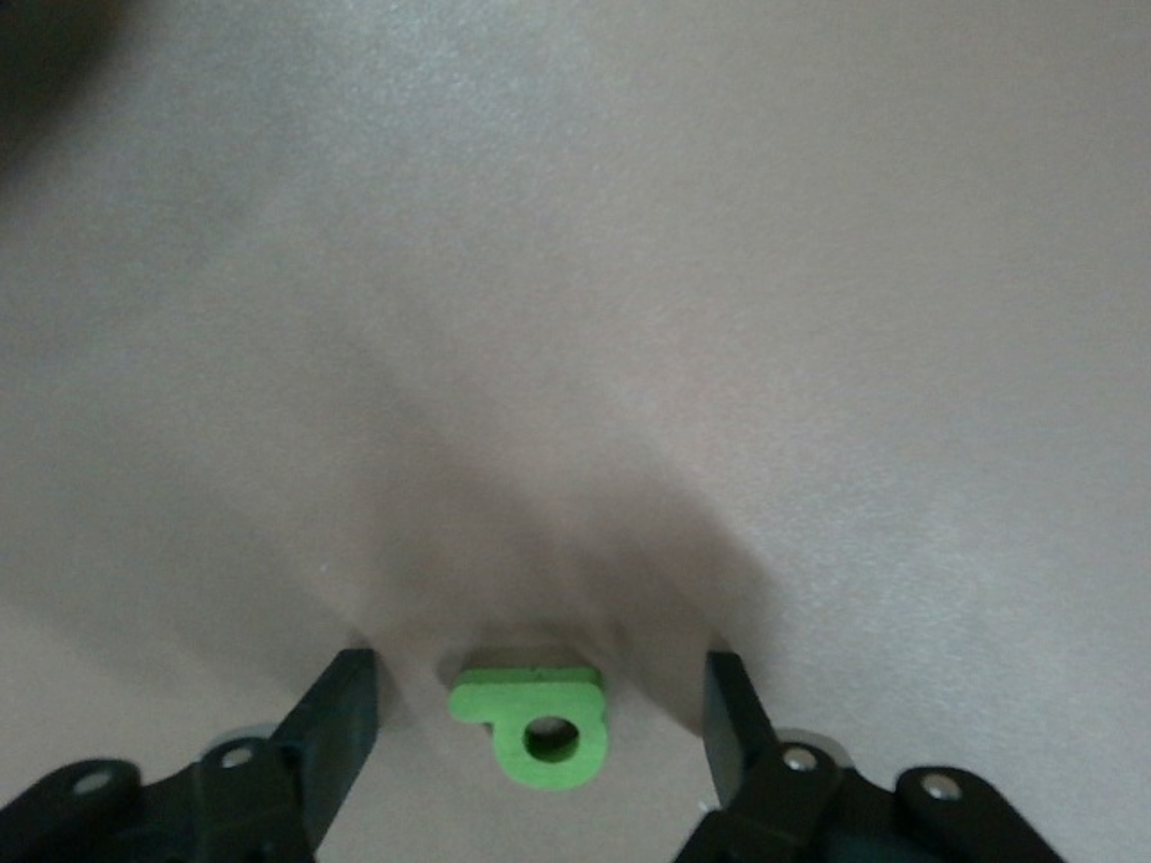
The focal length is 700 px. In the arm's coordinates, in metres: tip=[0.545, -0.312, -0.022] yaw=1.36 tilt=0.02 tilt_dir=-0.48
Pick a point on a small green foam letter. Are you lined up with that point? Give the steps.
Small green foam letter: pixel (533, 721)
Spot straight below the gripper: (537, 702)
Gap right in the image ≈ 0.000 m
Gap up in the image ≈ 0.004 m
Image right, in the arm's axes = (cos(yaw), sin(yaw)) = (cos(1.36), sin(1.36)) = (0.209, 0.978)
Image up, in the arm's axes = (-sin(yaw), cos(yaw)) = (-0.978, 0.209)
Move = gap right × image right + gap up × image up = 0.000 × (0.209, 0.978) + 0.004 × (-0.978, 0.209) = (-0.004, 0.001) m
New position = tip + move = (0.545, -0.312) + (-0.004, 0.001) = (0.541, -0.311) m
Length of the move = √((-0.004)² + 0.001²) = 0.004 m
Lined up (within 0.02 m)? 0.004 < 0.02, so yes
